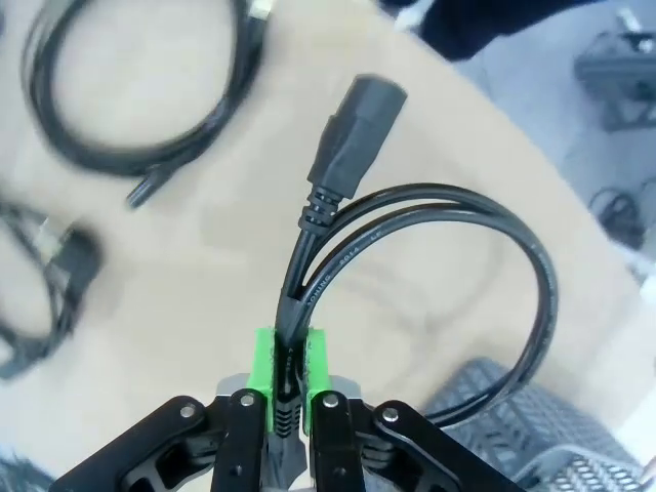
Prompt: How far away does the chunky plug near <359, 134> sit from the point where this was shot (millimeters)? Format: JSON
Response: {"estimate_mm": 135}

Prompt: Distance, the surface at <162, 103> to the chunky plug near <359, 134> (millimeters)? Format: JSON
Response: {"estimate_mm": 163}

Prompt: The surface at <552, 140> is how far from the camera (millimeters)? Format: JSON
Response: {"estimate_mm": 1052}

